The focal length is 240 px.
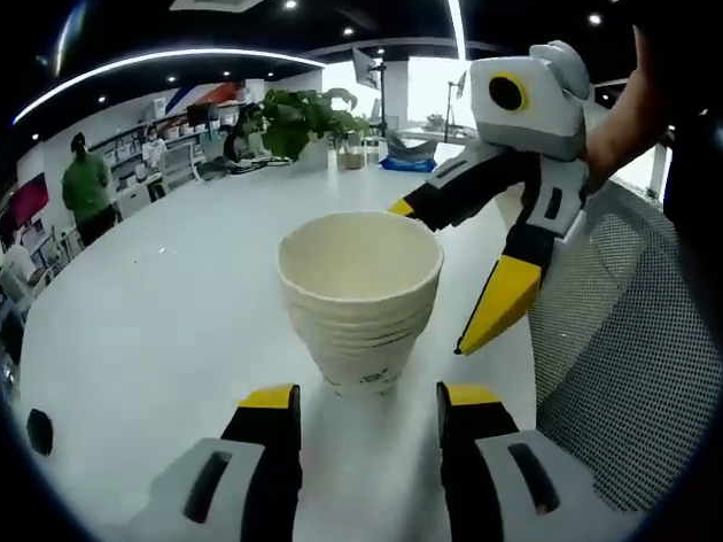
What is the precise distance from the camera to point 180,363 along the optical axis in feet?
0.56

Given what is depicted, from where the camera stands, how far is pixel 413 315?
90 mm

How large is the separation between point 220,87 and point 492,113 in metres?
6.81

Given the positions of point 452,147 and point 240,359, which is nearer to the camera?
point 240,359

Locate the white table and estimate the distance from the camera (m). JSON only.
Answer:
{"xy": [165, 318], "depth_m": 0.214}

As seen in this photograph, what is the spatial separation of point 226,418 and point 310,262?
138mm

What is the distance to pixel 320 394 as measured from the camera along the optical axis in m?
0.16

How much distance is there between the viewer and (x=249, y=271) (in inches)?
11.30

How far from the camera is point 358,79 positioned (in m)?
1.56

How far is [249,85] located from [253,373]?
7.06 meters

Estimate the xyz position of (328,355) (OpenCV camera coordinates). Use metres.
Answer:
(-0.014, 0.036, 0.100)

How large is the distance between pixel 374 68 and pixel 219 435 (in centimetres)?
251.5

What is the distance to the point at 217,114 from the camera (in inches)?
113.60

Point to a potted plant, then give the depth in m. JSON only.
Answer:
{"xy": [297, 117], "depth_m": 0.565}

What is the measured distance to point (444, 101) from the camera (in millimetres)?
4178

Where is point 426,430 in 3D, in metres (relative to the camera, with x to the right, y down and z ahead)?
(0.043, 0.107, 0.134)

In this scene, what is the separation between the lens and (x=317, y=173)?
0.70 meters

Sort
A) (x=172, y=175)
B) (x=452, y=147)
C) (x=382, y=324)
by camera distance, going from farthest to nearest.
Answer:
(x=172, y=175) → (x=452, y=147) → (x=382, y=324)

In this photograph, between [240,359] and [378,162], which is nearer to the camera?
[240,359]
